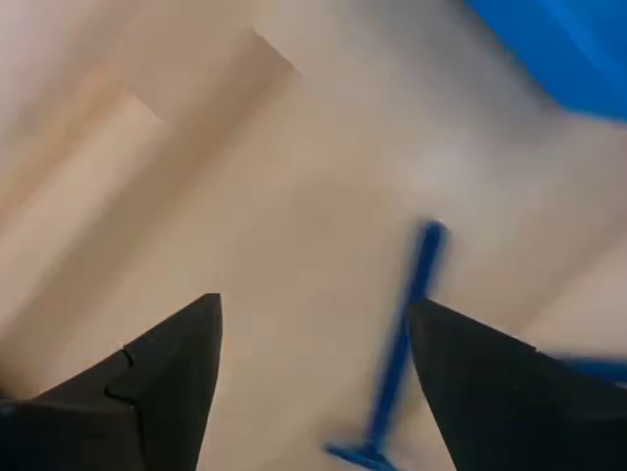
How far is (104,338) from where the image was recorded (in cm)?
18.0

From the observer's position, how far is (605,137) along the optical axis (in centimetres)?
18.2

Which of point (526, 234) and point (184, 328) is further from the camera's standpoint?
point (526, 234)

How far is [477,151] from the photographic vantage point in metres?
0.18

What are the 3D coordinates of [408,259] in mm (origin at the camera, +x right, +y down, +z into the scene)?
(40, 10, 188)

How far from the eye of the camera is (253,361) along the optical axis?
188 mm

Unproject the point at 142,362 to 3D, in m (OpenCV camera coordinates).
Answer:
(-0.028, 0.021, 0.067)

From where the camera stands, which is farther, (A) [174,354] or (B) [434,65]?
(B) [434,65]

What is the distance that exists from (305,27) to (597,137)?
125mm

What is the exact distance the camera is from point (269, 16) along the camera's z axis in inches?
6.77

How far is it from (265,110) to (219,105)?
1.9 centimetres

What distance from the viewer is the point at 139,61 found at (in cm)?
17.0

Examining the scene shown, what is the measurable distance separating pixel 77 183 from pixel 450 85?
158mm

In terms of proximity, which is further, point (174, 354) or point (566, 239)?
point (566, 239)

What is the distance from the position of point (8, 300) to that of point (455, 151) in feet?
0.65

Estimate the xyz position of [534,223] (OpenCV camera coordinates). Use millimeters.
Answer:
(92, -5, 187)

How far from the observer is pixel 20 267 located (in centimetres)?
17.1

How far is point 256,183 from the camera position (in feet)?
0.60

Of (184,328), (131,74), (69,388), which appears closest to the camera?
(69,388)

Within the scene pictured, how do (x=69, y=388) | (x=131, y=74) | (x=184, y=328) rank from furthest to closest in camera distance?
(x=131, y=74) → (x=184, y=328) → (x=69, y=388)

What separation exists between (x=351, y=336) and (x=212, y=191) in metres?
0.09

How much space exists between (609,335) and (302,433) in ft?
0.46

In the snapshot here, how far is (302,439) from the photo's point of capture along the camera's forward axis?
0.640ft
